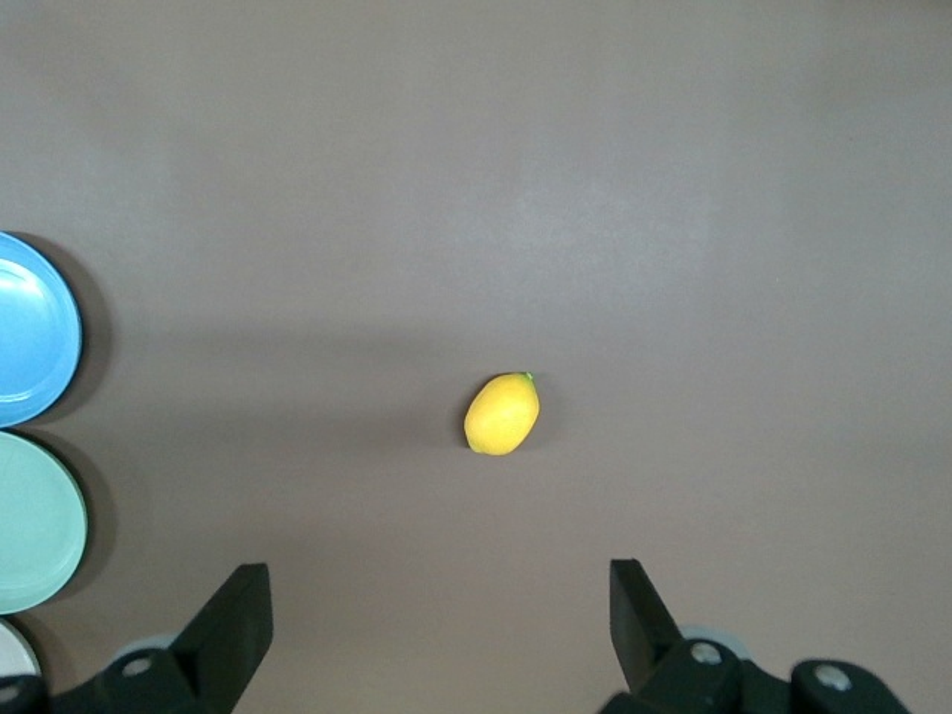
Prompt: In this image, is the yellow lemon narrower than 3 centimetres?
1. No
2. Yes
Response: 1

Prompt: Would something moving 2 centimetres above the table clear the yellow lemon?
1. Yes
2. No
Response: 2

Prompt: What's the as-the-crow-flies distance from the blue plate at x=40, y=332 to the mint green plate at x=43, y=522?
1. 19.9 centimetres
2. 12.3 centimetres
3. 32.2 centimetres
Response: 1

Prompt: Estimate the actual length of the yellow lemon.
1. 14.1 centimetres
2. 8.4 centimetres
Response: 2

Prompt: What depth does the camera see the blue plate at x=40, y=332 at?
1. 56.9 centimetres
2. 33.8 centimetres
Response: 1

